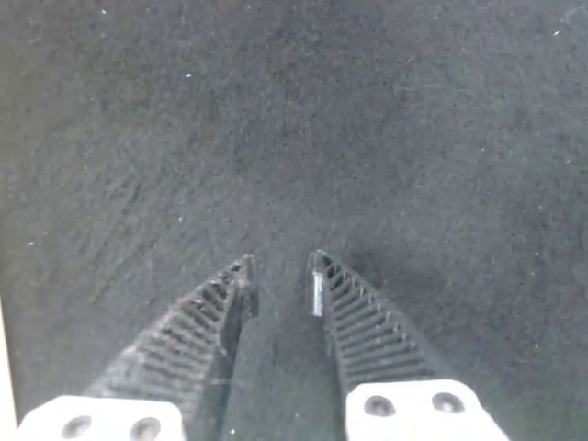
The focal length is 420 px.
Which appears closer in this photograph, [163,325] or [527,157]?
[163,325]

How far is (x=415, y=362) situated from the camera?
0.09 m

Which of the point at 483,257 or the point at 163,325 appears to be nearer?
the point at 163,325

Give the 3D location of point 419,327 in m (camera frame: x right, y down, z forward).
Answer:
(0.047, 0.040, 0.149)

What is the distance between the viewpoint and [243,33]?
15.5 centimetres

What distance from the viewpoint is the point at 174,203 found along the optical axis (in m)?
0.15

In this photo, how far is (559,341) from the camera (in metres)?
0.15

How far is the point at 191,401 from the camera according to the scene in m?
0.08

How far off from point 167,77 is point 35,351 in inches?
4.12

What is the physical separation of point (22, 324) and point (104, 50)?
99 mm

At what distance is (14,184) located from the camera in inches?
5.72

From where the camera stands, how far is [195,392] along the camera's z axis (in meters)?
0.08

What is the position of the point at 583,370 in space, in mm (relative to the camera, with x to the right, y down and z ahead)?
(107, 57, 151)

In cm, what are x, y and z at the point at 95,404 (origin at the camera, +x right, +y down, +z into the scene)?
(-3.5, 3.4, 7.5)

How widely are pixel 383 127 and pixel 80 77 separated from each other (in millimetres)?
111

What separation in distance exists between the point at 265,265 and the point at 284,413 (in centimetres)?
5.1

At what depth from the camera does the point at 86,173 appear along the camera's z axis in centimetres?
14.7

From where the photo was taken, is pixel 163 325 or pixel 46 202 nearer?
pixel 163 325

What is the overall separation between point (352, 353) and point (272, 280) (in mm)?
59

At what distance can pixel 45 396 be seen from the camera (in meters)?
0.14

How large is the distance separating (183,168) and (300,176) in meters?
0.04
